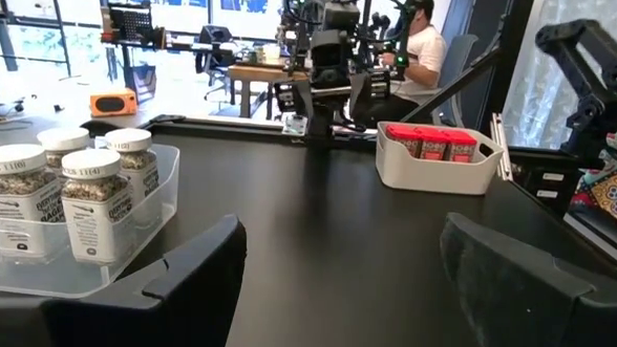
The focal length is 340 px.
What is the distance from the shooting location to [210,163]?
49.1 centimetres

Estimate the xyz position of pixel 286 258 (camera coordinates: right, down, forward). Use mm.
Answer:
(-20, 78, 314)

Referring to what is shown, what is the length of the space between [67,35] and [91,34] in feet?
0.64

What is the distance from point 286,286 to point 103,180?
18.3 cm

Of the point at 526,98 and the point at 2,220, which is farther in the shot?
the point at 526,98

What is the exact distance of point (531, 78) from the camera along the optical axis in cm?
206.4

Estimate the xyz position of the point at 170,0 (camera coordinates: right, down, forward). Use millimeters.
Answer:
(-1135, -1423, 2777)

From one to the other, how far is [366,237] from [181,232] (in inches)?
7.39

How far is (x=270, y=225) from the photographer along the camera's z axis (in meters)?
0.36

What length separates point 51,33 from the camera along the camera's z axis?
112.28 inches

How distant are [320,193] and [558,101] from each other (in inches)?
80.13

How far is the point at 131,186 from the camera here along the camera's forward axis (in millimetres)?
329

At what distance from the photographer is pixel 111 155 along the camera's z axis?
30.0 cm

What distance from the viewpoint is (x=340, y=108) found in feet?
1.70

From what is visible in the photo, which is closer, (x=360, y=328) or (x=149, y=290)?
(x=149, y=290)

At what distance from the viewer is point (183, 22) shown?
2831 millimetres
